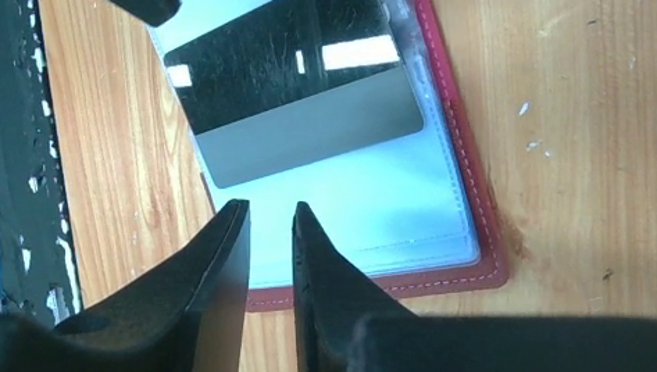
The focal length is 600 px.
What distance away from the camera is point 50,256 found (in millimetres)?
297

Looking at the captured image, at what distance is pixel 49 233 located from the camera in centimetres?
29.4

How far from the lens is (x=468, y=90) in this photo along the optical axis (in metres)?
0.178

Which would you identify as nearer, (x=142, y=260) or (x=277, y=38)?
(x=277, y=38)

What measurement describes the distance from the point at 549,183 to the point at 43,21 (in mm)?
224

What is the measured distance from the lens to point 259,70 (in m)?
0.195

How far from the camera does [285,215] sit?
20.7 cm

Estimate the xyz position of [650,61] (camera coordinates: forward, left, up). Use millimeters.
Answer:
(155, -82, 32)

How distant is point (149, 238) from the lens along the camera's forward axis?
0.848ft

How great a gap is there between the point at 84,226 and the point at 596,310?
0.218 meters

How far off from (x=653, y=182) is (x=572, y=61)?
38 mm

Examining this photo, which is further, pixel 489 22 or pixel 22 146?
pixel 22 146

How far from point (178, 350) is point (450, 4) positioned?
14.0cm

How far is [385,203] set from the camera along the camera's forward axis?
187mm

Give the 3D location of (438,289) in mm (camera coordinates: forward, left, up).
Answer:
(196, -35, -33)

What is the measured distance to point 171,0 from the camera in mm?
135

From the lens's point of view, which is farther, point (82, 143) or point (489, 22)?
point (82, 143)
